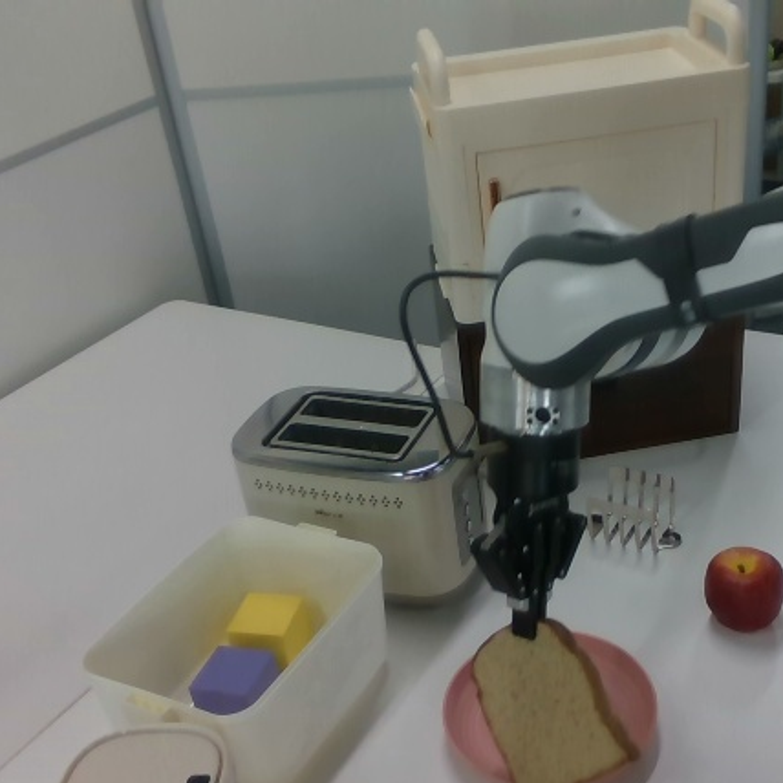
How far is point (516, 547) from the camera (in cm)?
88.5
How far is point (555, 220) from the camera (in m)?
0.818
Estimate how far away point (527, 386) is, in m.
0.841
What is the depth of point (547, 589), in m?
0.919
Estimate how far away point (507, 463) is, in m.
0.867
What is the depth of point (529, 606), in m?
0.911
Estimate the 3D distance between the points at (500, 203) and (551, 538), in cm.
27.0
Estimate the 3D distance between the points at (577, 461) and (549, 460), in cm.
3.1
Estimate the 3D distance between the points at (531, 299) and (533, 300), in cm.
0.2
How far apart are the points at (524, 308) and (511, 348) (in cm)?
3.1
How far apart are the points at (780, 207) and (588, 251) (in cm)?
12.3
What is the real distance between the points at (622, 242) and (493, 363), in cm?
20.2
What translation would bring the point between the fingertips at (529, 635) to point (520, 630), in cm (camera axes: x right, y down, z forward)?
-0.8, -0.7, -1.7
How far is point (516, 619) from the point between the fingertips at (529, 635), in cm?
2.6
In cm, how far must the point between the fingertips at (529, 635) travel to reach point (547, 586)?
4.6
